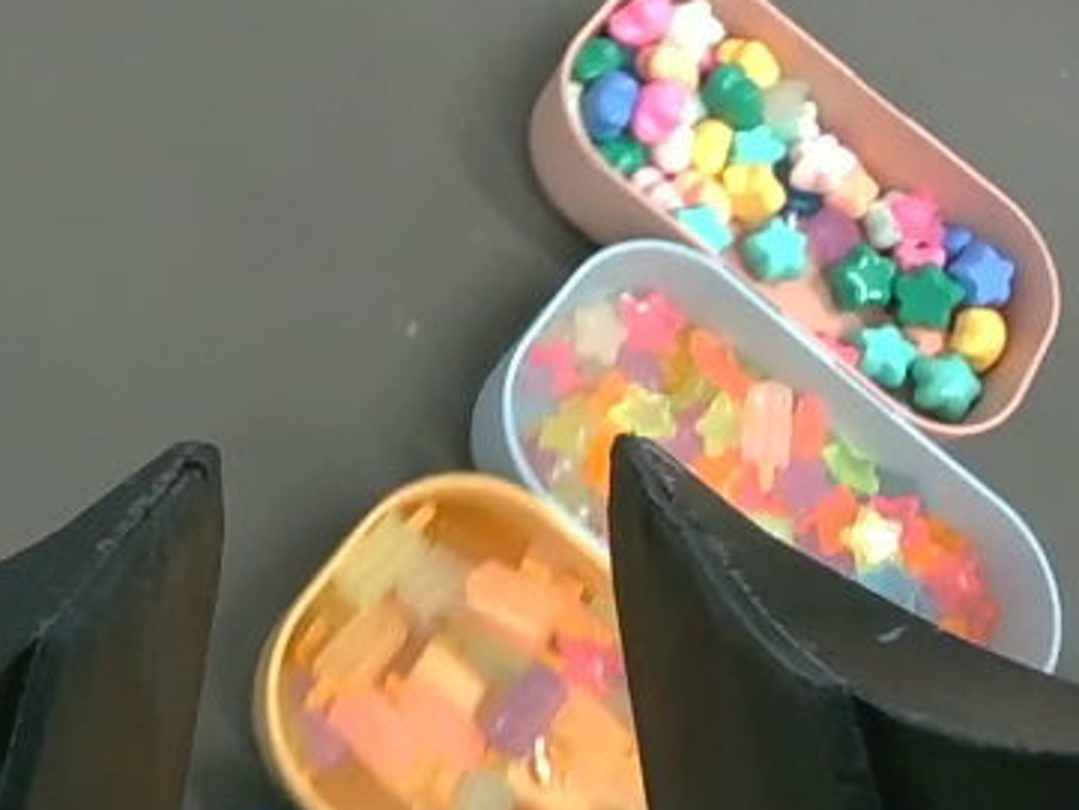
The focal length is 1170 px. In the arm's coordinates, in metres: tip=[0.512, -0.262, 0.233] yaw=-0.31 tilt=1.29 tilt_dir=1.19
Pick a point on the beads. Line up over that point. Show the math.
Beads: pixel (808, 180)
Going straight down, the gripper lands at: (266, 649)
Error right in the picture ≈ 0.188 m
Error up in the picture ≈ 0.170 m
Picture right, in the arm's axes = (cos(yaw), sin(yaw)) = (cos(-0.31), sin(-0.31)) = (0.952, -0.305)
Picture up, in the arm's axes = (-sin(yaw), cos(yaw)) = (0.305, 0.952)
Move = error right × picture right + error up × picture up = 0.188 × (0.952, -0.305) + 0.170 × (0.305, 0.952) = (0.231, 0.105) m
Target = tip + move = (0.512, -0.262) + (0.231, 0.105) = (0.743, -0.157) m
Length of the move = √(0.231² + 0.105²) = 0.254 m
Lined up before moving (within 0.02 m)? 0.254 ≥ 0.02, so no
